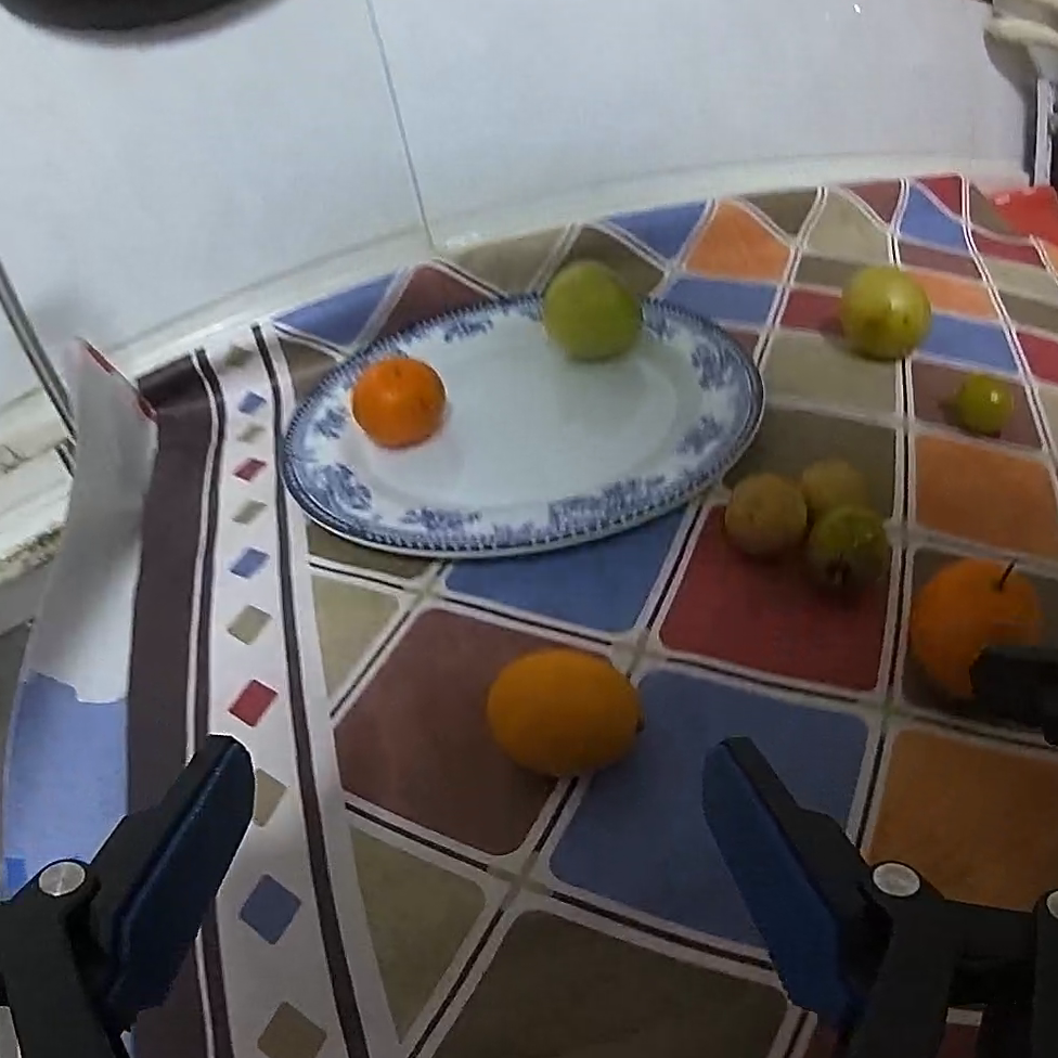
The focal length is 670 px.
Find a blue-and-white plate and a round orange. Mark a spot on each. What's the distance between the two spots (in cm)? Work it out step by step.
Blue-and-white plate: pixel (546, 453), depth ≈ 27.3 cm
Round orange: pixel (396, 399), depth ≈ 27.7 cm
Difference in the image plane ≈ 6.8 cm
Depth difference = 27.7 - 27.3 = 0.4 cm
Total distance = sqrt(difference in the image plane^2 + depth difference^2) = sqrt(6.8^2 + 0.4^2) = 6.8 cm
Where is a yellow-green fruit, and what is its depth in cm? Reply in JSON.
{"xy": [769, 512], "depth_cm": 19.5}
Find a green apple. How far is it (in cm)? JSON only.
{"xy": [589, 307], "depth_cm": 29.7}
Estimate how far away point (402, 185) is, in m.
0.356
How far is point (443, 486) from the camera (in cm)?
26.9
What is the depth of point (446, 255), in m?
0.372
